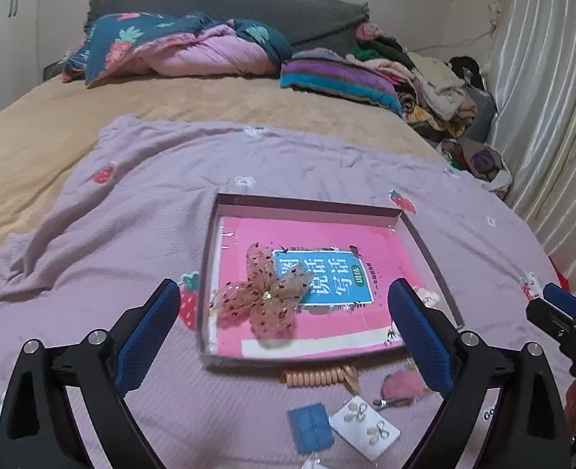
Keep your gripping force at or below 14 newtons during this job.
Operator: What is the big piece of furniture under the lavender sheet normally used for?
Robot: Sleeping on
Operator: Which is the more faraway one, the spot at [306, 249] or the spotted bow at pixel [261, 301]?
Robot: spot at [306, 249]
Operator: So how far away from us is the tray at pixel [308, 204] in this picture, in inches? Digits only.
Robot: 15.3
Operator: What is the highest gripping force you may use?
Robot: You may use at most 14 newtons.
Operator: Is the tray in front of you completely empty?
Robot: No, there are things lying in the tray.
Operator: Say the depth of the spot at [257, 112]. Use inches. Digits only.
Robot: 28.7
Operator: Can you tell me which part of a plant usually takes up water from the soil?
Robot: The roots
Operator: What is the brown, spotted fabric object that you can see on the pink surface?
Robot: A bow
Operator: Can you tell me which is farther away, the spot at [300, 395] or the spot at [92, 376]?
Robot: spot at [300, 395]
